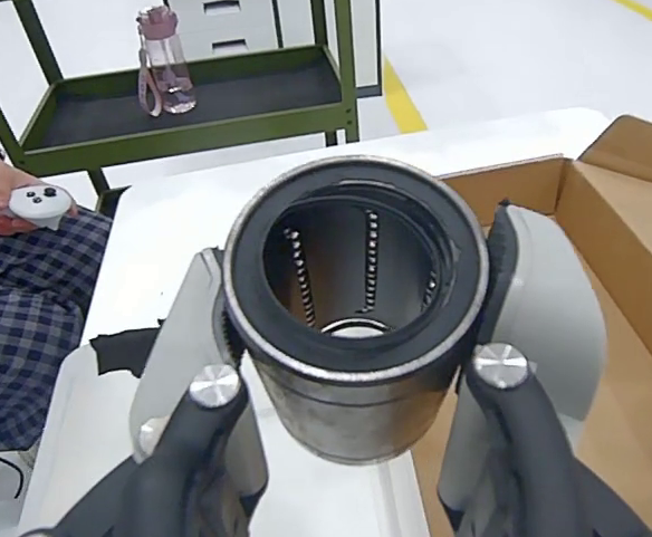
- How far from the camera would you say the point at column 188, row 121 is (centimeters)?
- 113.5 cm
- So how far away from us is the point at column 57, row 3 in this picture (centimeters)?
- 318.7 cm
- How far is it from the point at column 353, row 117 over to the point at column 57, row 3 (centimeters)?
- 298.0 cm
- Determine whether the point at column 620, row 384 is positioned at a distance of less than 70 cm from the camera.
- Yes
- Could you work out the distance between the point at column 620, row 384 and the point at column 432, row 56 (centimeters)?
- 212.2 cm
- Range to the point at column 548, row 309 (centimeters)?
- 9.6 cm
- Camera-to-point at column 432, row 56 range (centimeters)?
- 222.9 cm
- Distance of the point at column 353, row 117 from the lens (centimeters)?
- 105.3 cm
